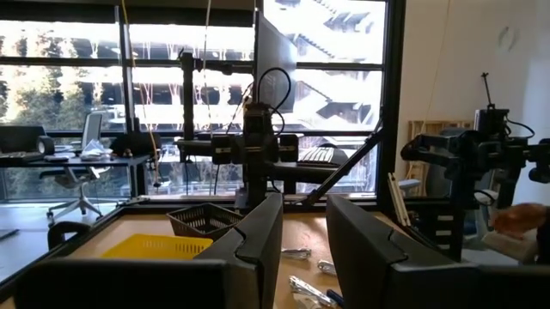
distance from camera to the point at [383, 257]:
0.06 meters
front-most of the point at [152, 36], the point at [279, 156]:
the point at [279, 156]
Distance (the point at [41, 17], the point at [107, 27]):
0.61 meters
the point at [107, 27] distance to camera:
2.74 meters
